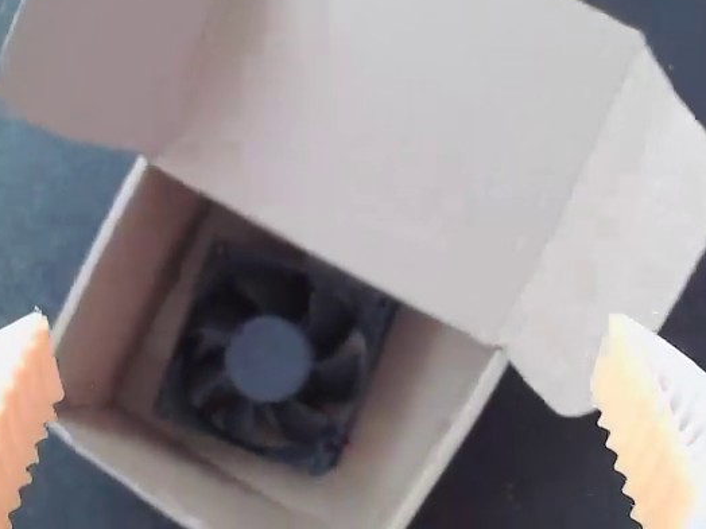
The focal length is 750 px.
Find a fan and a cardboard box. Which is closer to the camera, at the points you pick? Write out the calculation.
Fan: at (272, 361), depth ≈ 34.4 cm
Cardboard box: at (338, 85), depth ≈ 27.4 cm
Compare the depths: 27.4 < 34.4
Closer to the camera: cardboard box
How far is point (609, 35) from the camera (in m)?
0.240
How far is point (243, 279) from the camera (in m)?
0.360
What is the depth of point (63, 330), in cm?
30.5
